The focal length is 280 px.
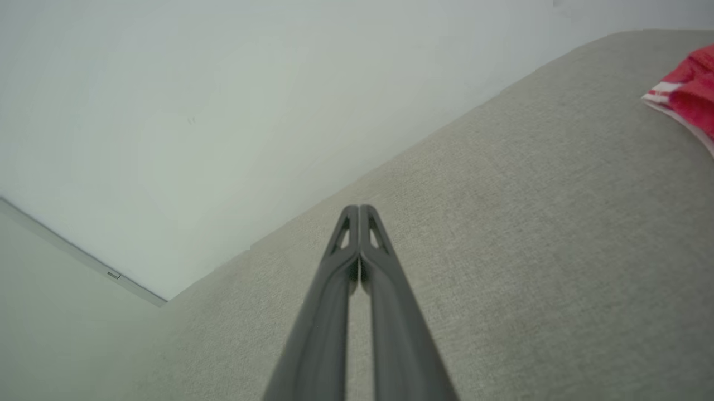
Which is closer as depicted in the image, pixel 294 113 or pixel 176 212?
pixel 294 113

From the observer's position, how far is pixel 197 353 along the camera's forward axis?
0.35 m

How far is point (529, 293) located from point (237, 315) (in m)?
0.34

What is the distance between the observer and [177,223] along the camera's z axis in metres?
0.77

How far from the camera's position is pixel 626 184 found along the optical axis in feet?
0.58

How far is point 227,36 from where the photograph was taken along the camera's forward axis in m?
0.51

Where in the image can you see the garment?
(683,92)

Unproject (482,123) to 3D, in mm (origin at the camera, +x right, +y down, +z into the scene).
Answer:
(165, -98, 352)

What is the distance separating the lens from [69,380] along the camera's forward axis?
70.4 cm

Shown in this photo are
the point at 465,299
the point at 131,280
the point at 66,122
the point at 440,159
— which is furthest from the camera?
the point at 131,280

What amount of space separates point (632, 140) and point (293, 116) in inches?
21.31

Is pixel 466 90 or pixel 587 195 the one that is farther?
pixel 466 90

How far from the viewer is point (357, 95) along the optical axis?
1.855 ft

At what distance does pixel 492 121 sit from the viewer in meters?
0.34

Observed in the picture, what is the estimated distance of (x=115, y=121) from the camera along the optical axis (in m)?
0.61

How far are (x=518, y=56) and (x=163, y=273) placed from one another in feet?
3.80

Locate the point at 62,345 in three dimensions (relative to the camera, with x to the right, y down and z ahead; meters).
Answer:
(-0.836, 0.420, 0.720)

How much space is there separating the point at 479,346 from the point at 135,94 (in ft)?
2.48
